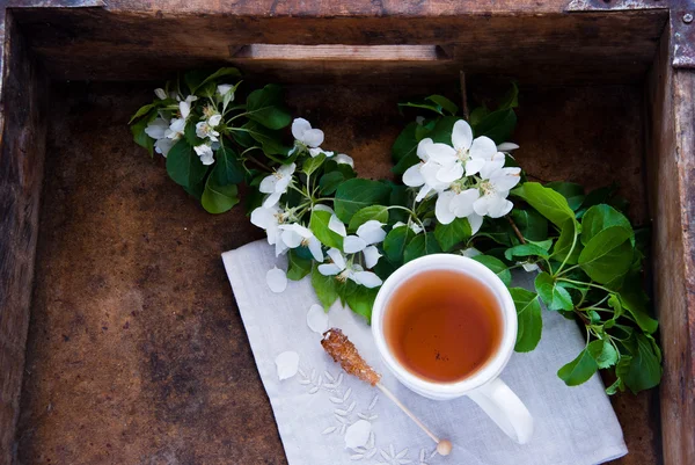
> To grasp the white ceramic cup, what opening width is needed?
Roughly 7.7 centimetres.
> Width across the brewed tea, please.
Roughly 7.2 centimetres.
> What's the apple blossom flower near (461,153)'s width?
Roughly 4.0 centimetres.
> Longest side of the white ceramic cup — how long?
Roughly 12.4 centimetres.
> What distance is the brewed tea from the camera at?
Roughly 79.0 centimetres.
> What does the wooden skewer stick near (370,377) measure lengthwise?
Roughly 11.2 centimetres.
